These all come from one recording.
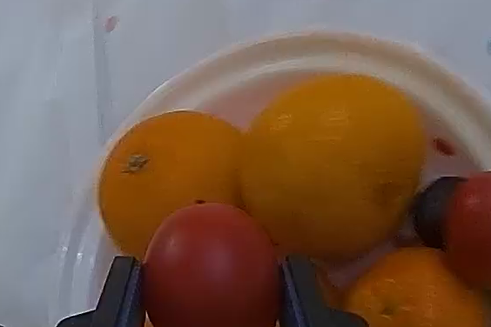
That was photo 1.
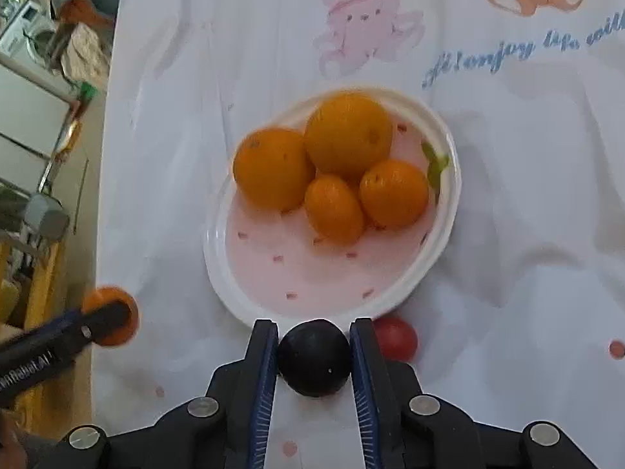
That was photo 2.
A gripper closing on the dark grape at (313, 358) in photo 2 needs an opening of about one inch.
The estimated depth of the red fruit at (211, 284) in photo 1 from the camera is four inches.
